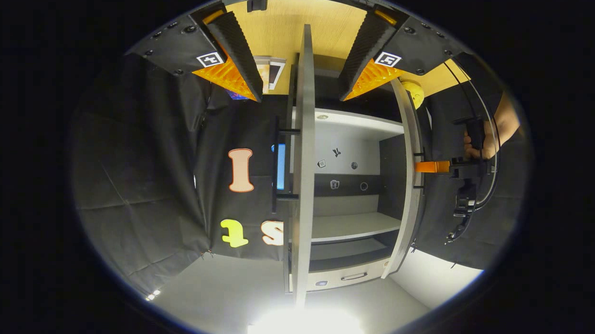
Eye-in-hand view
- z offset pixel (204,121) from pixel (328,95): 28.3 cm
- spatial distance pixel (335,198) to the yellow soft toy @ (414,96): 73.2 cm
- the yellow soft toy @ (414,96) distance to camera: 51.8 cm
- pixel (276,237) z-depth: 97.5 cm
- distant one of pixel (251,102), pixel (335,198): pixel (251,102)
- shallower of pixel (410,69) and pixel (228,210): pixel (410,69)
